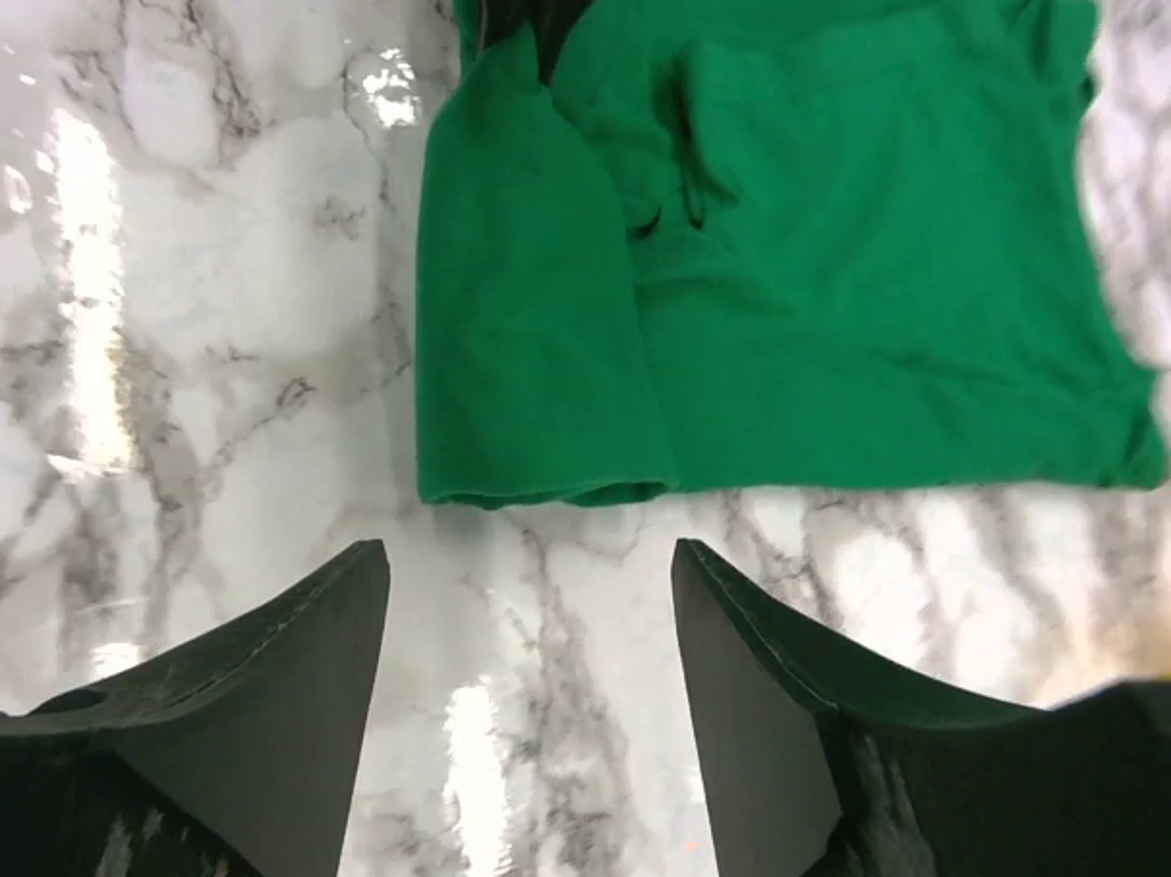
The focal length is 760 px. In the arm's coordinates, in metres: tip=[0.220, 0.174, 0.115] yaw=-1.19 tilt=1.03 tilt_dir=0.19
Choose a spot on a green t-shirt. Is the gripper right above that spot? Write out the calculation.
Green t-shirt: pixel (770, 248)
Going straight down, the gripper lands at: (441, 561)
Offset right in the image ≈ 0.118 m
Offset up in the image ≈ 0.115 m
Image right, in the arm's axes = (cos(yaw), sin(yaw)) = (cos(-1.19), sin(-1.19)) = (0.372, -0.928)
Image up, in the arm's axes = (-sin(yaw), cos(yaw)) = (0.928, 0.372)
Move = offset right · image right + offset up · image up = 0.118 · (0.372, -0.928) + 0.115 · (0.928, 0.372) = (0.151, -0.067) m
Target = tip + move = (0.220, 0.174) + (0.151, -0.067) = (0.371, 0.107) m
Length of the move = √(0.151² + (-0.067)²) = 0.165 m
Lined up (within 0.02 m)? 0.165 ≥ 0.02, so no
